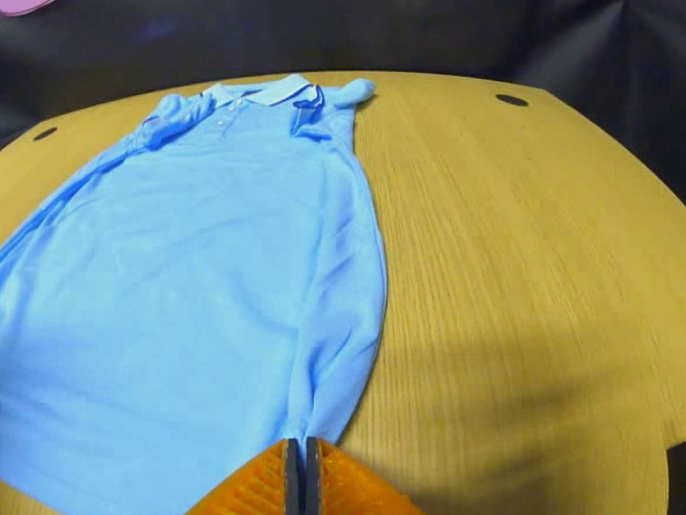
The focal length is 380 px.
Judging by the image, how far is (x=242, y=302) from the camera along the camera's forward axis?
0.671 ft

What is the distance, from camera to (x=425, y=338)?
185mm

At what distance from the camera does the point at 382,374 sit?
0.555 ft

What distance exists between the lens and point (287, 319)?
19.7 cm

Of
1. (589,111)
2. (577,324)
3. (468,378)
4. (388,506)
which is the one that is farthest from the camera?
(589,111)

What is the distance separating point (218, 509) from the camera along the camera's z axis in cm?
7.9

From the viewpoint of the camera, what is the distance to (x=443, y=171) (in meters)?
0.314

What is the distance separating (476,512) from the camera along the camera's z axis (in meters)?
0.115

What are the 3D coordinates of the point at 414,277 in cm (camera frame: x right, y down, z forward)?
(4.2, 1.3, 21.7)

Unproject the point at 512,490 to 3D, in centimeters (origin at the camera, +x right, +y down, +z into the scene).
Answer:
(8.0, 11.3, 12.2)

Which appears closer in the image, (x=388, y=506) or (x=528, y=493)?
(x=388, y=506)

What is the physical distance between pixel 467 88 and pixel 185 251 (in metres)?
0.542

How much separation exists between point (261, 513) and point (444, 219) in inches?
9.14

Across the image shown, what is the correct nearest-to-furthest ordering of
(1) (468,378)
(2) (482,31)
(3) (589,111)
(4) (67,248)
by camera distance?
(1) (468,378)
(4) (67,248)
(2) (482,31)
(3) (589,111)

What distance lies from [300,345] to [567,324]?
0.514 feet

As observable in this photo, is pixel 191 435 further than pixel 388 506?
Yes

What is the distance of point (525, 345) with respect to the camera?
0.590 feet

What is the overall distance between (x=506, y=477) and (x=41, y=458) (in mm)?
234

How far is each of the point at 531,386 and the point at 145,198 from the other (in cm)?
32.4

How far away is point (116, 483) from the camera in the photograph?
4.64 inches

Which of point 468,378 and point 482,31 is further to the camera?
point 482,31

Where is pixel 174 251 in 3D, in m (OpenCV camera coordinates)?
(-0.116, -0.007, 0.238)

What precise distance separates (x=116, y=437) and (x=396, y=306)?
0.168 metres
